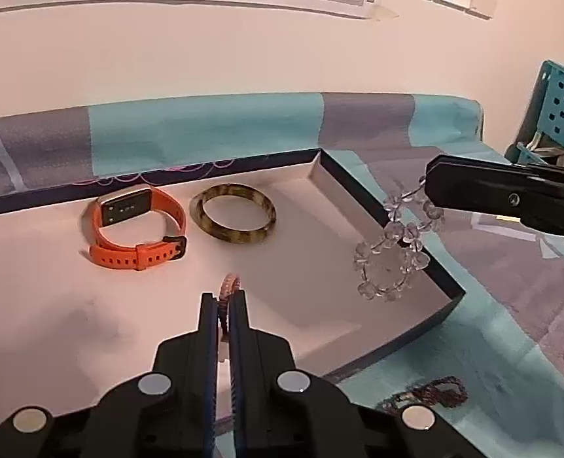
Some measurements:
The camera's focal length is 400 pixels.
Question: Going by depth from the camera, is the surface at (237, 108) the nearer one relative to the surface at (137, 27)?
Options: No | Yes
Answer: No

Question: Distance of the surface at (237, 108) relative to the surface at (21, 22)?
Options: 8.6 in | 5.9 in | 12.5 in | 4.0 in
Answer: 8.6 in

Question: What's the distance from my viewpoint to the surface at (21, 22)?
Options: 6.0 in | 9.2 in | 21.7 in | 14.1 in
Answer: 9.2 in

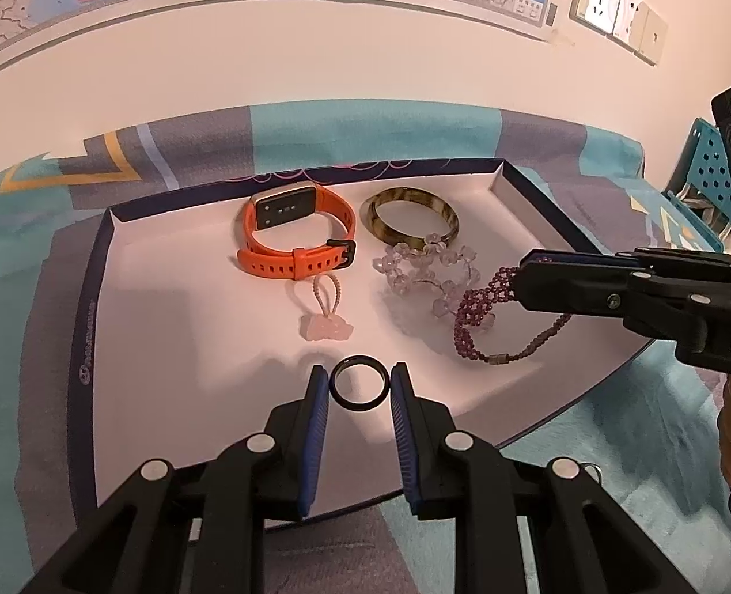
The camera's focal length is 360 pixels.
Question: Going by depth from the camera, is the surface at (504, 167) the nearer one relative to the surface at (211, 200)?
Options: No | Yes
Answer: No

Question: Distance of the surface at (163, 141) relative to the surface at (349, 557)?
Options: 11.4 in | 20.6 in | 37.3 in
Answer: 11.4 in

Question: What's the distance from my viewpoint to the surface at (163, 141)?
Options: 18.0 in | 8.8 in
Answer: 8.8 in

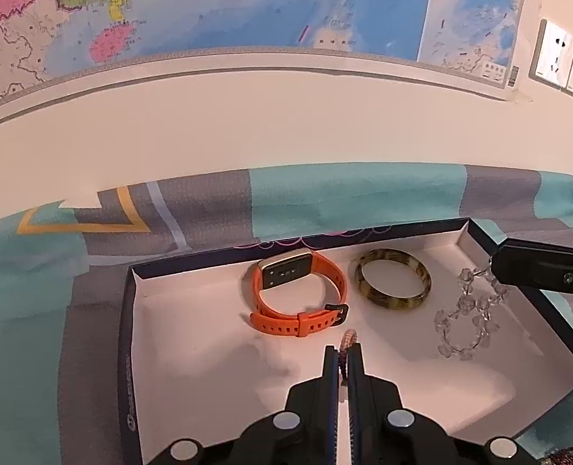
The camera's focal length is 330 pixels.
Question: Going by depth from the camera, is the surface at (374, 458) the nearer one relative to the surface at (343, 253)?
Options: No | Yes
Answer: Yes

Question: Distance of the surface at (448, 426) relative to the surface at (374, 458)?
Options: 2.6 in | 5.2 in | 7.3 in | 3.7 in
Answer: 5.2 in

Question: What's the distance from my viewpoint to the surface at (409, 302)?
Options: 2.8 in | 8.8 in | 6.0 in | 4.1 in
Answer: 8.8 in

